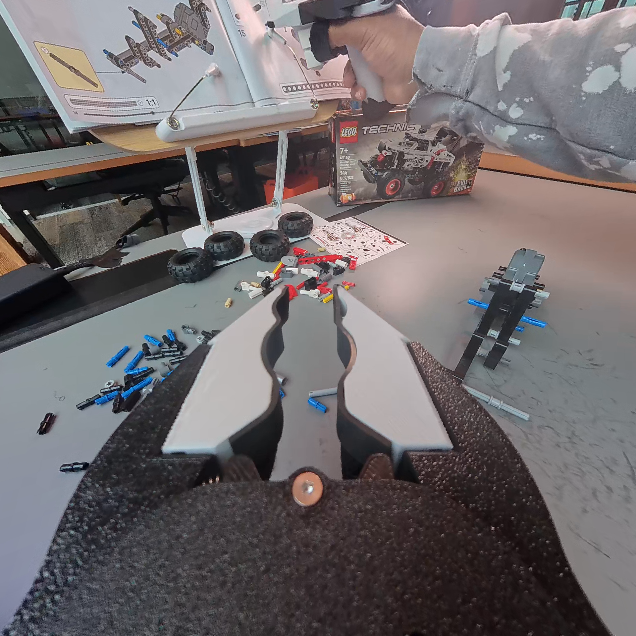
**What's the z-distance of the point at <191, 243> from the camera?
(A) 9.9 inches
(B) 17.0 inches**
(B)

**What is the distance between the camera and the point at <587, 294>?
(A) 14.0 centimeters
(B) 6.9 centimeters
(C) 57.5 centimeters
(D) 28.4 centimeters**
(D)

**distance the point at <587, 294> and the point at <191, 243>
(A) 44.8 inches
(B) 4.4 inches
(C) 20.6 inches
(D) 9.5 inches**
(C)

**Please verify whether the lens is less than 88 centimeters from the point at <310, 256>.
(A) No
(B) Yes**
(B)

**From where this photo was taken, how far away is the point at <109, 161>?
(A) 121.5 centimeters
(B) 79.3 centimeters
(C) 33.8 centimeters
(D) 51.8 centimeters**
(A)

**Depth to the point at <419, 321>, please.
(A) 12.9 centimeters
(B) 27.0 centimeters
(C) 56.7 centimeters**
(B)

